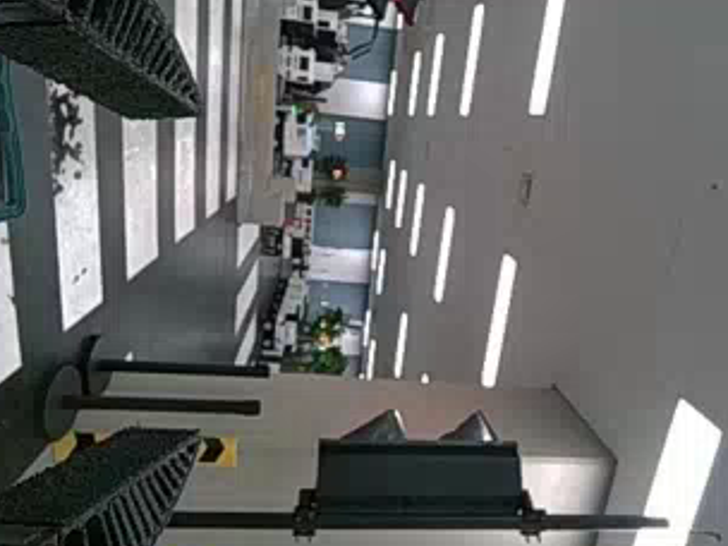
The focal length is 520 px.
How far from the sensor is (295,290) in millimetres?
12233

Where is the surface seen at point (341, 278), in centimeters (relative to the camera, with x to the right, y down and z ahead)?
(-57.3, 15.6, 1380.7)

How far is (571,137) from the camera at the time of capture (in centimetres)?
339.2

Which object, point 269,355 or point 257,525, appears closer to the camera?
point 257,525

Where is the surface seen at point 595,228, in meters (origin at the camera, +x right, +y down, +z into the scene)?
(1.373, -0.264, 2.993)

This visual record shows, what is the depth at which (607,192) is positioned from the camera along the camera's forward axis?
288.2 cm

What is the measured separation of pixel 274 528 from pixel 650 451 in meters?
1.751

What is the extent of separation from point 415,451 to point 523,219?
9.249 feet

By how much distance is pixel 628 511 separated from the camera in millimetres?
2460

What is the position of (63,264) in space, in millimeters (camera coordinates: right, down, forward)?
(-1322, -37, 2370)

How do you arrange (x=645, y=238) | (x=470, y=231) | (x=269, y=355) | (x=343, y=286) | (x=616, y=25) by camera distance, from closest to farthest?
1. (x=645, y=238)
2. (x=616, y=25)
3. (x=470, y=231)
4. (x=269, y=355)
5. (x=343, y=286)

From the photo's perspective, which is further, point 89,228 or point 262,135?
point 262,135

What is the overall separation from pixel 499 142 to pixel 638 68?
88.67 inches

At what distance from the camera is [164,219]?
3.716 meters

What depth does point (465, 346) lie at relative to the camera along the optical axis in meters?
5.410

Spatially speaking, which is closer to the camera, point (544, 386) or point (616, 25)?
point (616, 25)

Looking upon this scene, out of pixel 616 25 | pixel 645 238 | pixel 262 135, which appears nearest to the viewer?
pixel 645 238

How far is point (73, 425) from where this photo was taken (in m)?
2.501

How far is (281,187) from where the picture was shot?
836.8 cm

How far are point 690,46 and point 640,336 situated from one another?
137.1 cm

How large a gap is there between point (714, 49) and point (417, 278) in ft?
20.774

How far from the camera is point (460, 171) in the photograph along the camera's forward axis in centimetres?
627.9

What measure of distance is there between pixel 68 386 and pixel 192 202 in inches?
91.16
